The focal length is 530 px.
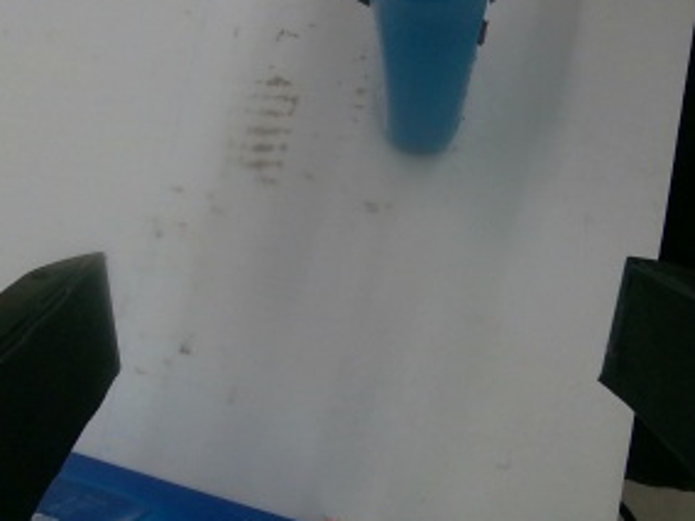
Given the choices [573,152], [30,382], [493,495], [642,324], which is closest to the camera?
[30,382]

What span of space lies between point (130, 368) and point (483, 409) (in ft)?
0.701

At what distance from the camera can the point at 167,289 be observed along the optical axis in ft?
1.082

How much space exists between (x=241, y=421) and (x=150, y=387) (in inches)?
2.43

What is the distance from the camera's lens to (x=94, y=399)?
84mm

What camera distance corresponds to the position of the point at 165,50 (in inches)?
13.89

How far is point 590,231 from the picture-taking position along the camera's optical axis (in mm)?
314

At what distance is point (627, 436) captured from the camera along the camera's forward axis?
0.297 meters

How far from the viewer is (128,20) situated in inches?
14.11

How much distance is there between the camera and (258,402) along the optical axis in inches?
12.42

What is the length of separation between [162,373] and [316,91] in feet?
0.665

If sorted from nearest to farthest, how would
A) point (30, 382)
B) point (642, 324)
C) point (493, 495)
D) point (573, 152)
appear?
point (30, 382) < point (642, 324) < point (493, 495) < point (573, 152)

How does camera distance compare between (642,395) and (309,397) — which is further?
(309,397)

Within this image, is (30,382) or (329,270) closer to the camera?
(30,382)

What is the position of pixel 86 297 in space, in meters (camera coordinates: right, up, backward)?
(-0.041, -0.006, -0.080)

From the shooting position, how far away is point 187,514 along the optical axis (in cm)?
27.1

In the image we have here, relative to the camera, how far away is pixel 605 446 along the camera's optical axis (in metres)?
0.297

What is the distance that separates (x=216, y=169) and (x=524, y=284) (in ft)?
0.659

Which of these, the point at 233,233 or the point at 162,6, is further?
the point at 162,6

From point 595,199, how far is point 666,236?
0.167m

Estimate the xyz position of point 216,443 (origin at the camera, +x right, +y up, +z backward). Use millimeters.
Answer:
(-79, -110, -314)

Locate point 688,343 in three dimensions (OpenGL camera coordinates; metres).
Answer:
(0.048, -0.012, -0.079)

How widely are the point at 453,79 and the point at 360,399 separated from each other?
181 mm
